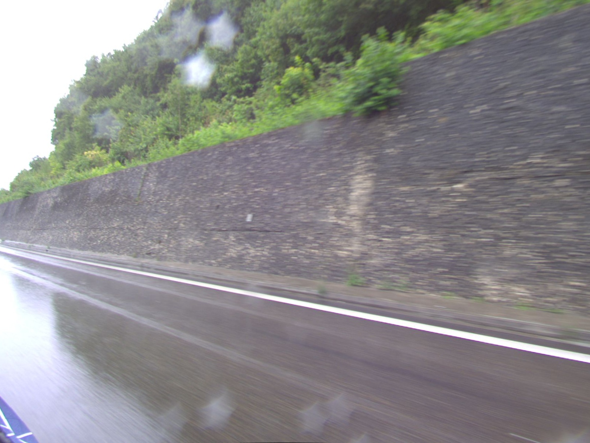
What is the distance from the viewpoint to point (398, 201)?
775cm

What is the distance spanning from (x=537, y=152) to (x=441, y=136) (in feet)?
5.98

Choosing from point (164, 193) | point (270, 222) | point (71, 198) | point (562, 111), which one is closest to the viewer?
point (562, 111)

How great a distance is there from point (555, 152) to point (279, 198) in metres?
6.20

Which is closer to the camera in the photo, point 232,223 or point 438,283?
point 438,283

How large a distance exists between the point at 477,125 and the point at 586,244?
108 inches

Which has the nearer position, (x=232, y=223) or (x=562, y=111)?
(x=562, y=111)

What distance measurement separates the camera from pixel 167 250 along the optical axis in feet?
43.5

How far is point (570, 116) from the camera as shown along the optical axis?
6.11 metres

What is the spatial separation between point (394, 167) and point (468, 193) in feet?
5.70

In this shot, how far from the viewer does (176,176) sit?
47.1 feet

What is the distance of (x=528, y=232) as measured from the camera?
239 inches

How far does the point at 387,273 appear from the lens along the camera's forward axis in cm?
739

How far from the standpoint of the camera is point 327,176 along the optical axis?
9222 mm

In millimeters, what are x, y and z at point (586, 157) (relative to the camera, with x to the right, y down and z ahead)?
(4507, -959, 5804)

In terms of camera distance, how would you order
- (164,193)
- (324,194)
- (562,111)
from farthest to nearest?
(164,193), (324,194), (562,111)

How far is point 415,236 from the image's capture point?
286 inches

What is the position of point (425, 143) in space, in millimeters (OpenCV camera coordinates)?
(2704, -1567, 7717)

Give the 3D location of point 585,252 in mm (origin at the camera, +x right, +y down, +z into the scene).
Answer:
(4309, 447, 5584)

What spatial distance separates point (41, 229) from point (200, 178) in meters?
19.9

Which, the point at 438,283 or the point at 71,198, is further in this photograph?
the point at 71,198

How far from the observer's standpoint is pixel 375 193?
8.23 meters

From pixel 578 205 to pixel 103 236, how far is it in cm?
1820
